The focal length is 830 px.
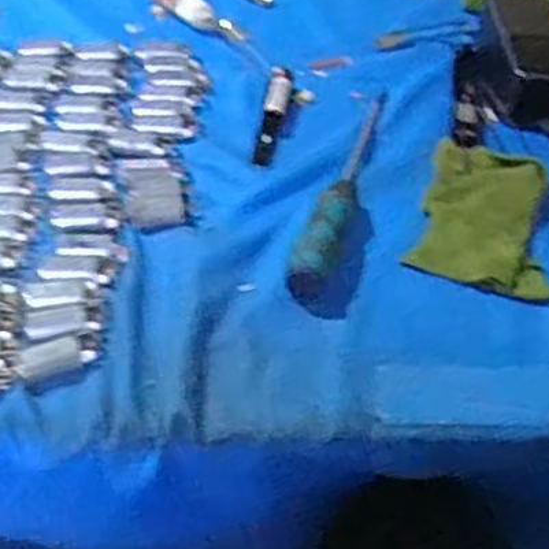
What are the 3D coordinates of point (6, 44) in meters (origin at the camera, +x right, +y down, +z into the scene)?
(-0.226, -0.194, 0.690)

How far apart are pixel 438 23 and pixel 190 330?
42.8 centimetres

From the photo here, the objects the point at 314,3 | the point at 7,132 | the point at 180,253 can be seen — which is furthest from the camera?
the point at 314,3

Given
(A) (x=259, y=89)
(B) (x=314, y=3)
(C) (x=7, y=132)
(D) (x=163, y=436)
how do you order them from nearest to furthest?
(D) (x=163, y=436) < (C) (x=7, y=132) < (A) (x=259, y=89) < (B) (x=314, y=3)

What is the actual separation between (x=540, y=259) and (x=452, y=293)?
67 millimetres

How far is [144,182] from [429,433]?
10.23 inches

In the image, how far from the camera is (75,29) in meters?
0.718

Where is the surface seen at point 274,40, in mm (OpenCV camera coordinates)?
(0, -206, 734)

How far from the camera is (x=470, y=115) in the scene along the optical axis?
2.101 feet

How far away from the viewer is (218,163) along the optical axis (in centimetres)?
60.2

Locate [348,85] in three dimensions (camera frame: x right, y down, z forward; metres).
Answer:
(0.061, -0.157, 0.696)

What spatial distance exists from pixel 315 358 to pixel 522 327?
0.439ft

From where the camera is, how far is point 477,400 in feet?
1.591

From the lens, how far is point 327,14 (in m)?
0.770

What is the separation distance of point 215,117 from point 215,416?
0.270 meters

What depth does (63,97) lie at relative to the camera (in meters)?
0.639

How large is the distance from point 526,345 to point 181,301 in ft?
0.697

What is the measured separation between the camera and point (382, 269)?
0.546 meters

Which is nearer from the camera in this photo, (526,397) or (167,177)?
(526,397)

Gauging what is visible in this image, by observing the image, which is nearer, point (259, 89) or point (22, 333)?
point (22, 333)

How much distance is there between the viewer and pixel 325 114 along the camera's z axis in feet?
2.162

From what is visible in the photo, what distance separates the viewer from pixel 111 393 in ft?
1.508

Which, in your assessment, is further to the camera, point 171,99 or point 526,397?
point 171,99
